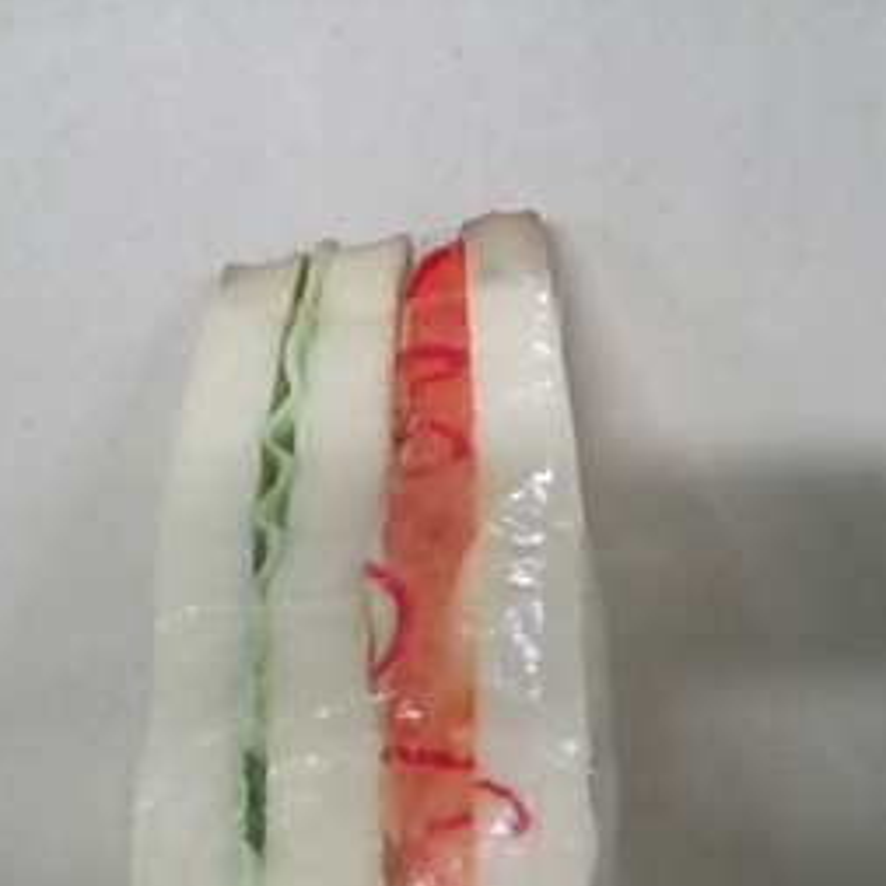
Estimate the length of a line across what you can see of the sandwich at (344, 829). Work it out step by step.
True size: about 5.0 cm
Edge pixels: (127, 829), (607, 829)
Size in the image = 607 - 127 = 480 px
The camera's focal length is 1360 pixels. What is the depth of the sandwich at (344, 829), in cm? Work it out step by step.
Distance = focal length * true size / size in the image = 1360 * 5.0 / 480 = 14.2 cm
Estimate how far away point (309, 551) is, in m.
0.149
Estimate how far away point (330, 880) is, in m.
0.135
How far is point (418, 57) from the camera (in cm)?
18.5
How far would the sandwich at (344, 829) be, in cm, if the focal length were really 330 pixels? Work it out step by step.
Distance = focal length * true size / size in the image = 330 * 5.0 / 480 = 3.4 cm
